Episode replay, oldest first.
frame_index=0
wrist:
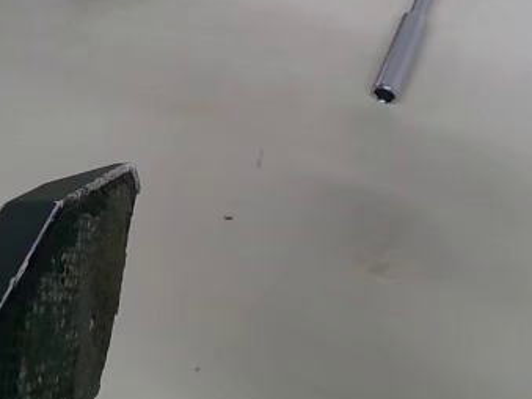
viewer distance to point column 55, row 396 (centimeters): 7
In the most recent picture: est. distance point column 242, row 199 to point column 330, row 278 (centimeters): 4
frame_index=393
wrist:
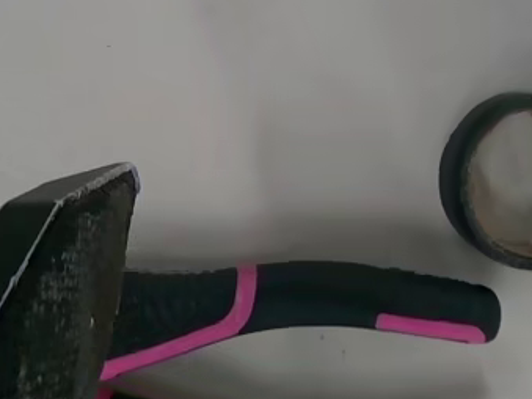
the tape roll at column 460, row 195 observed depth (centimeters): 15
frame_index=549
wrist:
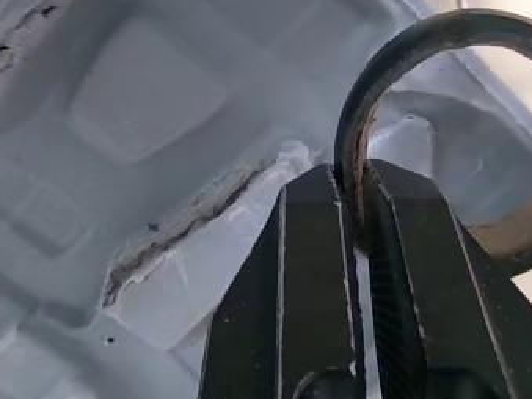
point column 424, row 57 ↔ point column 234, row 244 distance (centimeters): 7
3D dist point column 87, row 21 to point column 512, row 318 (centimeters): 9
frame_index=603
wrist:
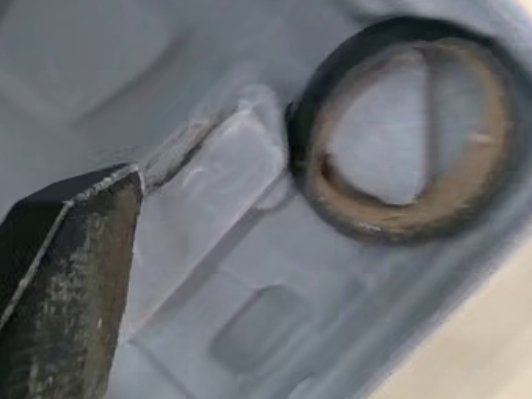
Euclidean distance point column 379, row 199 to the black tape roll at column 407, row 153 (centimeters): 1
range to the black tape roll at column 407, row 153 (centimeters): 12
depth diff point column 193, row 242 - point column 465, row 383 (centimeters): -3
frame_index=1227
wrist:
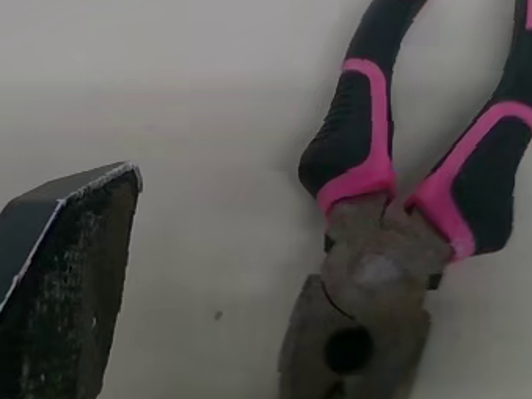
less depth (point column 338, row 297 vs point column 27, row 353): point column 27, row 353
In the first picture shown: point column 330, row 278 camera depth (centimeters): 16
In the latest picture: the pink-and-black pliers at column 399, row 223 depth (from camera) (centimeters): 14
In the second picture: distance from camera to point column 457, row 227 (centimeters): 15
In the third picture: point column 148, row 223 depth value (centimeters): 14
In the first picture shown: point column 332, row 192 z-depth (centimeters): 18
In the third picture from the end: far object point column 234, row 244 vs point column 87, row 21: point column 234, row 244
